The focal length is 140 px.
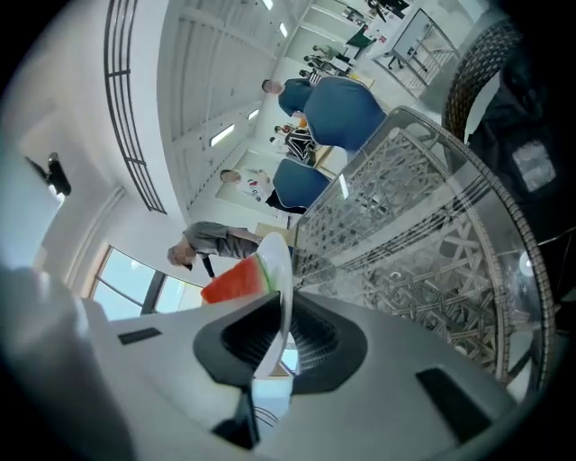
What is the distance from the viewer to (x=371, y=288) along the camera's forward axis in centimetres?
21.9

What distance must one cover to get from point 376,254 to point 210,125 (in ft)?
12.432

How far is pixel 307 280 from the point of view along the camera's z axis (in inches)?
17.69

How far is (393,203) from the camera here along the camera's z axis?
0.226m

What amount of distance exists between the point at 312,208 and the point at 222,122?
3.956m

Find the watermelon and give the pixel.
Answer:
(236,280)

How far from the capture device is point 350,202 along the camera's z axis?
365 millimetres

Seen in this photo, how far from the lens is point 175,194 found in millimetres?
2005

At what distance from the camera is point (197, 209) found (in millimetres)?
3324

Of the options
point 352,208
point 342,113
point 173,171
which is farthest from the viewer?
point 173,171

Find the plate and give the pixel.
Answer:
(280, 271)

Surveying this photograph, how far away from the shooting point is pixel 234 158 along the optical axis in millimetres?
4779

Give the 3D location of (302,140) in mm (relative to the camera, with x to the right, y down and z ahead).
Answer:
(195, -1066, 1524)

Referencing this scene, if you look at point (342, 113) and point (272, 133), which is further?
point (272, 133)

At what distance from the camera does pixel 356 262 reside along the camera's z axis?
279 millimetres

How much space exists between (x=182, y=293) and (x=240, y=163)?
4.723 m

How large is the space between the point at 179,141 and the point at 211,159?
166.7 cm

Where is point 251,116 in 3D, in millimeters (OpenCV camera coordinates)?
(-1340, -4140, 4210)

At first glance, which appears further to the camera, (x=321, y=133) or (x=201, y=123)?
(x=201, y=123)
